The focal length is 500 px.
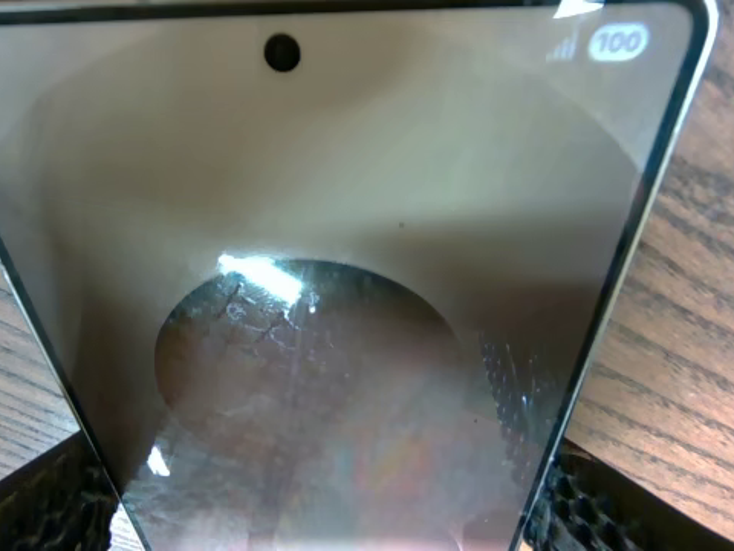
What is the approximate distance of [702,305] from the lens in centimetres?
8.2

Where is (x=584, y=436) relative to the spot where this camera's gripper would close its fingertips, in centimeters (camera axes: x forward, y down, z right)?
(0.5, -0.2, 5.1)

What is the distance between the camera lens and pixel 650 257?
0.08 metres

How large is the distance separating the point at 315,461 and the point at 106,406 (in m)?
0.04

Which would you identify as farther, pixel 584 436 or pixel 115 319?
pixel 584 436

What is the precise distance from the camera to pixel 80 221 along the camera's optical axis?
5.8cm

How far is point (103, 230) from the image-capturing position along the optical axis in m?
0.06

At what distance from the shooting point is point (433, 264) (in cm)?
6.3

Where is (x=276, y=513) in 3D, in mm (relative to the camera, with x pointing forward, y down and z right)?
(93, 45, -17)

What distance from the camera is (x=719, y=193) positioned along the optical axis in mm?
71

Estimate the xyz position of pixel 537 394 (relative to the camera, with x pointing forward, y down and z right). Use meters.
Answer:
(0.077, 0.018, 0.026)

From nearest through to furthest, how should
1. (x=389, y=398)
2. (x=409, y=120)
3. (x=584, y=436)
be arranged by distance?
(x=409, y=120)
(x=389, y=398)
(x=584, y=436)

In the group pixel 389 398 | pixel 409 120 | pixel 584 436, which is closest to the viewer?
pixel 409 120

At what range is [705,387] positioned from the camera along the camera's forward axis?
9.3 cm

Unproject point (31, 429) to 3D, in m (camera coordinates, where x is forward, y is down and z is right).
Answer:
(0.093, 0.031, -0.067)

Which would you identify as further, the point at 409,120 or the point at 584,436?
the point at 584,436

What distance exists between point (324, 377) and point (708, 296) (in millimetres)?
61

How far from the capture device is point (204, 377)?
7.2 centimetres

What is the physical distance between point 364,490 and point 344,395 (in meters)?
0.03

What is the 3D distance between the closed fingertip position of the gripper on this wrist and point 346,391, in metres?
0.03

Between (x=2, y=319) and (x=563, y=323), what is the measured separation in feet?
0.29

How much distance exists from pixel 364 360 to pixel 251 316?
0.057ft

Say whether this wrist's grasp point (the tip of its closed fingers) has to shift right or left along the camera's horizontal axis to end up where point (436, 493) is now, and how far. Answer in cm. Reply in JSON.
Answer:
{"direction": "right", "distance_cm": 2.1}

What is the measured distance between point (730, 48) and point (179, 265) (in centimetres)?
7.0

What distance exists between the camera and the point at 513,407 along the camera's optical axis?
0.257ft

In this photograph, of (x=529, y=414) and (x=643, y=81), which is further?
(x=529, y=414)
